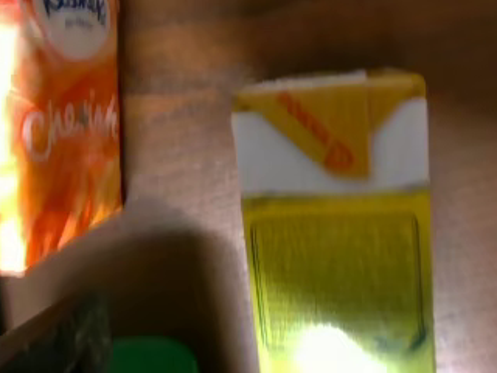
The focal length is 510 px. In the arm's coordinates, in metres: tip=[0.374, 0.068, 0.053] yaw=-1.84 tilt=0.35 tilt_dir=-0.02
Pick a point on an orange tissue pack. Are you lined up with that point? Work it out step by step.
Orange tissue pack: at (17, 97)
Where the gripper would land: (309, 309)
Error right in the image ≈ -0.064 m
Error up in the image ≈ 0.044 m
Image right, in the arm's axes = (cos(yaw), sin(yaw)) = (cos(-1.84), sin(-1.84)) = (-0.266, -0.964)
Image up, in the arm's axes = (-sin(yaw), cos(yaw)) = (0.964, -0.266)
Move = error right × image right + error up × image up = -0.064 × (-0.266, -0.964) + 0.044 × (0.964, -0.266) = (0.059, 0.050) m
Target = tip + move = (0.374, 0.068) + (0.059, 0.050) = (0.433, 0.118) m
Distance to move = √(0.059² + 0.050²) = 0.077 m
Lined up (within 0.02 m)? 0.077 ≥ 0.02, so no
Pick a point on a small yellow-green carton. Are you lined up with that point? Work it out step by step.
Small yellow-green carton: at (336, 250)
Where the gripper would land: (309, 309)
Error right in the image ≈ 0.006 m
Error up in the image ≈ 0.013 m
Image right, in the arm's axes = (cos(yaw), sin(yaw)) = (cos(-1.84), sin(-1.84)) = (-0.266, -0.964)
Image up, in the arm's axes = (-sin(yaw), cos(yaw)) = (0.964, -0.266)
Move = error right × image right + error up × image up = 0.006 × (-0.266, -0.964) + 0.013 × (0.964, -0.266) = (0.011, -0.009) m
Target = tip + move = (0.374, 0.068) + (0.011, -0.009) = (0.385, 0.059) m
Distance to move = √(0.011² + (-0.009)²) = 0.014 m
Lined up (within 0.02 m)? 0.014 < 0.02, so yes
